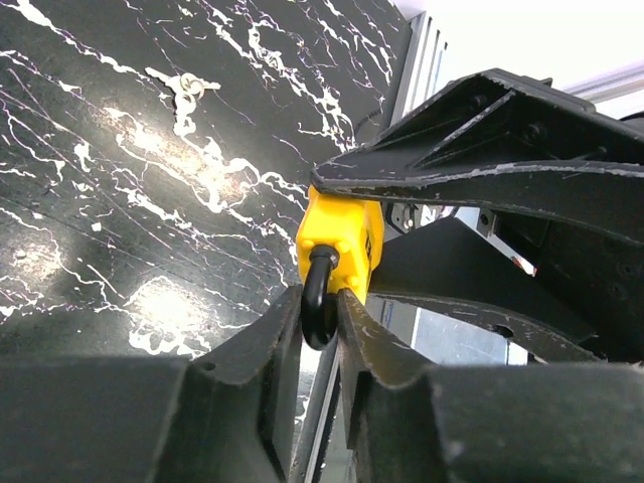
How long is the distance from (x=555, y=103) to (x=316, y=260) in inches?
3.76

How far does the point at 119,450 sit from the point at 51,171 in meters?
0.304

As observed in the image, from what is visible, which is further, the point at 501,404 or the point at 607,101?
the point at 607,101

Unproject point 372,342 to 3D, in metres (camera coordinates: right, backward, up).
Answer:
(0.011, -0.090, -0.022)

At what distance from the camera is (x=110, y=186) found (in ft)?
0.970

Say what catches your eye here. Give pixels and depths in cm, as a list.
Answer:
- black shackle (320, 302): 12.8 cm

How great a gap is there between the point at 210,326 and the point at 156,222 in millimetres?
100

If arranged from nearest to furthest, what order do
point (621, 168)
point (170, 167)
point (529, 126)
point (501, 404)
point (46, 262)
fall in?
point (501, 404) < point (621, 168) < point (529, 126) < point (46, 262) < point (170, 167)

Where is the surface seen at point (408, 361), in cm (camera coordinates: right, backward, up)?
(1.7, -7.8, -2.3)

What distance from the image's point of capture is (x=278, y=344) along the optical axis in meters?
0.089

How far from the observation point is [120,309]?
29.3 centimetres

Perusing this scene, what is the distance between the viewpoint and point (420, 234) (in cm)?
19.6

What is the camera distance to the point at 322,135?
18.44 inches

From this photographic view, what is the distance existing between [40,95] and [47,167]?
0.051 meters

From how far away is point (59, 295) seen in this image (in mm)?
267

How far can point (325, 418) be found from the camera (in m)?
0.434

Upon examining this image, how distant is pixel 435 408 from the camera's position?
1.51 inches

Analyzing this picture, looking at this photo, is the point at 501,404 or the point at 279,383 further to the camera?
the point at 279,383
